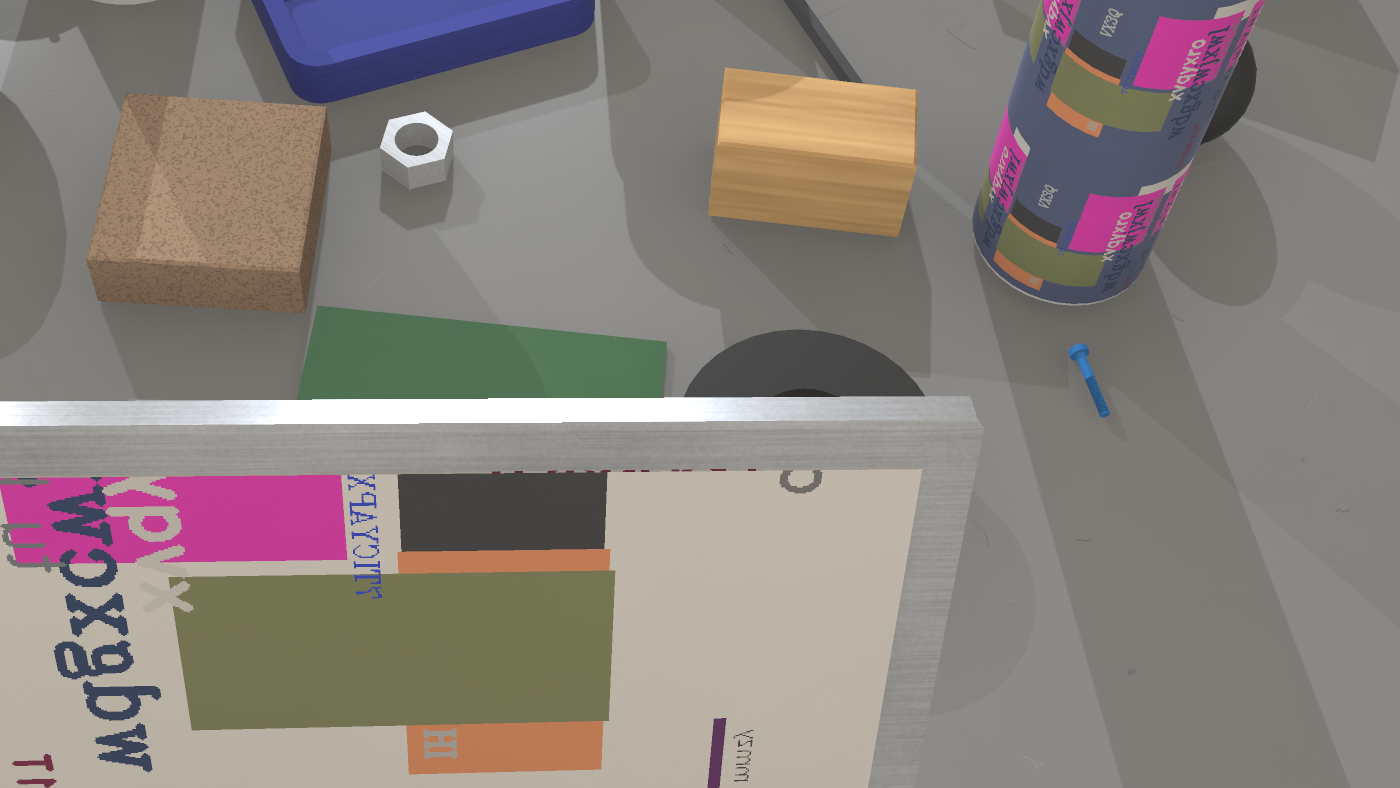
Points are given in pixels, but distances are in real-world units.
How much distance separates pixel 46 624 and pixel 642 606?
0.319ft

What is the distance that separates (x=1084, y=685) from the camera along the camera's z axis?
1.620ft

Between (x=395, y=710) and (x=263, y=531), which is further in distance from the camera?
(x=395, y=710)

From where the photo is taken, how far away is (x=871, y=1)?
0.624m

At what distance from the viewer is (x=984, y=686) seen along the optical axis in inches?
19.34

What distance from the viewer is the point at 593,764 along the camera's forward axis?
1.130 feet

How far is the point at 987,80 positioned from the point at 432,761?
34.5cm

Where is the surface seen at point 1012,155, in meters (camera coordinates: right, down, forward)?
(0.086, -0.066, 0.528)

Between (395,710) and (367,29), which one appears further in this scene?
(367,29)

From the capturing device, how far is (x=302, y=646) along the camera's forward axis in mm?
320

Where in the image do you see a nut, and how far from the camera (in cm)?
(417, 135), 57.1 cm

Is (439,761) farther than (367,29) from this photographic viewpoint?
No

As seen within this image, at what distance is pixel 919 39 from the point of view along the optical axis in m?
0.617

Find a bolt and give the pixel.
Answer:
(1089, 377)

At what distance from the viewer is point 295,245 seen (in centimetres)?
52.5

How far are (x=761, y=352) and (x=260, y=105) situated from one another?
16.3cm

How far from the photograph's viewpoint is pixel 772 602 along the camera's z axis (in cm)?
32.3

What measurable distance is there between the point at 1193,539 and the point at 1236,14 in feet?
0.471

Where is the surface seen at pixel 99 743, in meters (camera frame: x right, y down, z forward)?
(-0.104, 0.060, 0.330)
